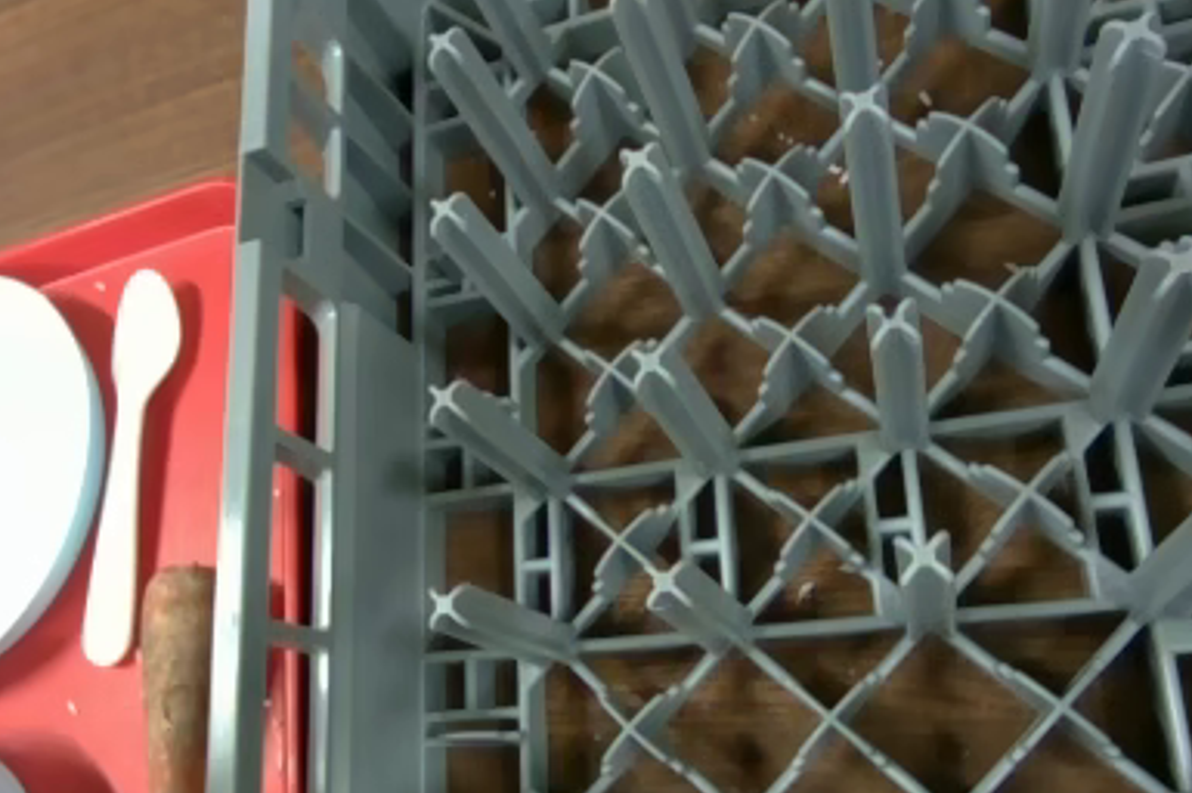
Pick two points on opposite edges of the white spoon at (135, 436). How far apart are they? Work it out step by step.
Real span ≈ 15.8 cm
Edges: (107, 665), (155, 275)
Apparent span = √((155 − 107)² + (665 − 275)²) = 393 px
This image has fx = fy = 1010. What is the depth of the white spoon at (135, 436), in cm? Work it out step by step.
Depth = focal length × real span / apparent span = 1010 × 15.8 / 393 = 40.6 cm
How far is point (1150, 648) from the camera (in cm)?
24.9
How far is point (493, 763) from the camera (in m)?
0.31
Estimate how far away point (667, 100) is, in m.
0.29
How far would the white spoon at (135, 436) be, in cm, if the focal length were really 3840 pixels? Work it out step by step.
Depth = focal length × real span / apparent span = 3840 × 15.8 / 393 = 154.4 cm
